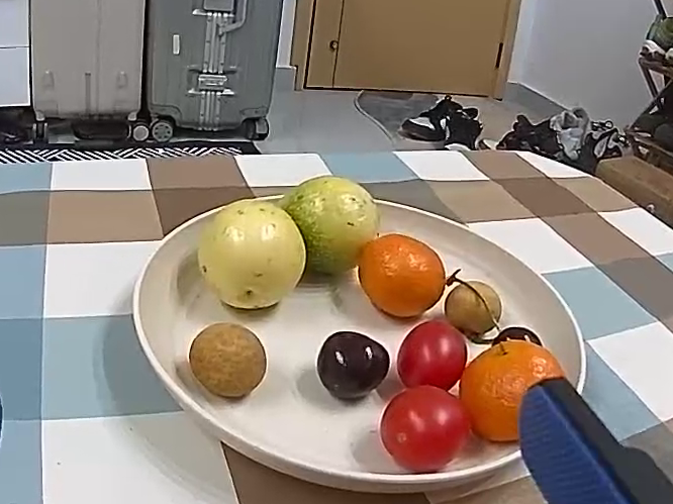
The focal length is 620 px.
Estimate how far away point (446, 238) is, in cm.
40.5
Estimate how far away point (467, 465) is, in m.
0.252
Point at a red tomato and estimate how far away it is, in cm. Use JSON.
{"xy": [423, 421], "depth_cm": 24.0}
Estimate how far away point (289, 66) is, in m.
2.552
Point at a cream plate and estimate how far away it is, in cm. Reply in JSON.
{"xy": [288, 426], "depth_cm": 26.8}
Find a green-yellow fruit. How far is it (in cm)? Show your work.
Pixel: (250, 253)
Edge pixels: (251, 200), (251, 308)
Apparent size = 308 - 200 = 108 px
True size ~ 5.8 cm
Distance from the camera = focal length * true size / apparent size = 620 * 5.8 / 108 = 33.3 cm
